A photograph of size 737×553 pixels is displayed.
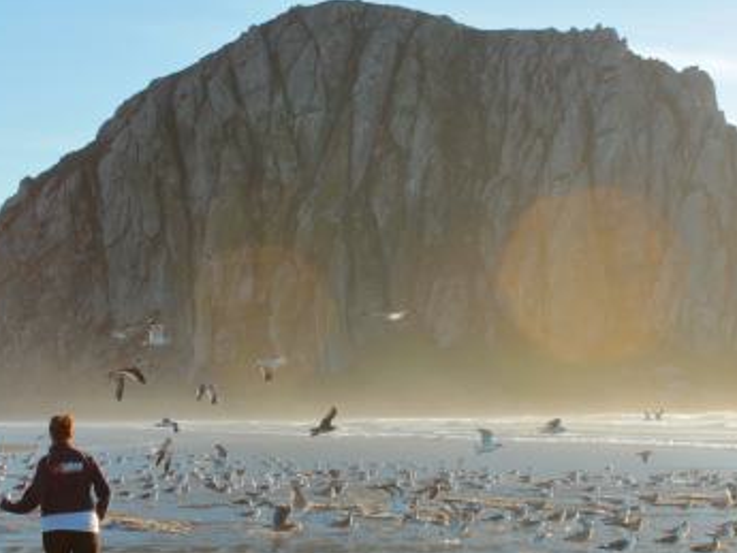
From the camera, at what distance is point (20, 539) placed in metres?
25.8

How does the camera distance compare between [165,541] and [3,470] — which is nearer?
[165,541]

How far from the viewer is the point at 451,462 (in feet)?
167

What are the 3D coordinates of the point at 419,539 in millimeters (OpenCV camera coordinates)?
(910, 4665, 25581)

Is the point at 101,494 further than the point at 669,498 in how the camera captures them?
No

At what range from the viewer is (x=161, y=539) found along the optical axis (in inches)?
1008

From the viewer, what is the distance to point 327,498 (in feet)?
109

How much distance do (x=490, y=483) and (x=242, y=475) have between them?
677 centimetres

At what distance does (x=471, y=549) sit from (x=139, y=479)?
17329 mm

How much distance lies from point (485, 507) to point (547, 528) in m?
4.56

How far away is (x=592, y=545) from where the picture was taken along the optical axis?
24567 millimetres

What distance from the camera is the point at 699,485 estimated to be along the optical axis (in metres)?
37.5

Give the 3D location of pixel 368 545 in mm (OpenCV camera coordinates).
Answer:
(1, 4616, 24720)

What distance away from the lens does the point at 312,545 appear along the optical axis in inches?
974

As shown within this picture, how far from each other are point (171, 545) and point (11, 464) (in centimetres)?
2644

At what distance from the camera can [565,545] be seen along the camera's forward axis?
24621mm

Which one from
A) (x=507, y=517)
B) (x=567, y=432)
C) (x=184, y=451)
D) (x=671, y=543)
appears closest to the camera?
(x=671, y=543)

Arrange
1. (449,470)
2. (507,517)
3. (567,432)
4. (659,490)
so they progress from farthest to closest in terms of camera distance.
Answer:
(567,432) > (449,470) > (659,490) > (507,517)

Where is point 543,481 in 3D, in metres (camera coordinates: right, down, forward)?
(4.56, 5.34, 37.48)

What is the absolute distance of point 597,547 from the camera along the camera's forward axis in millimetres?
24238

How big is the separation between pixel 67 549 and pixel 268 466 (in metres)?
30.8

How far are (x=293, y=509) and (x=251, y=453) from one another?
89.3ft

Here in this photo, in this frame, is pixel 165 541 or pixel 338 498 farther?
pixel 338 498
